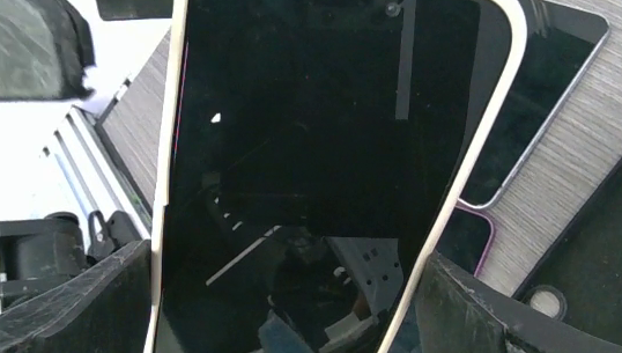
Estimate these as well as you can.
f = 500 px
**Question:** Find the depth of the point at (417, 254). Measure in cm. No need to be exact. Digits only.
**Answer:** 14

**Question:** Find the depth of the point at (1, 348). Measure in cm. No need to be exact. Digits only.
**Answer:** 7

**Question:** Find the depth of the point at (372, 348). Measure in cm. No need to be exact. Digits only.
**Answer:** 15

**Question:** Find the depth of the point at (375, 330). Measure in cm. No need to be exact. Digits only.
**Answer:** 15

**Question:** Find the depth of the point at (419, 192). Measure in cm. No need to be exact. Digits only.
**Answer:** 13

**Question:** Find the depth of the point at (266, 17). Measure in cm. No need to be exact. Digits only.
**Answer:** 11

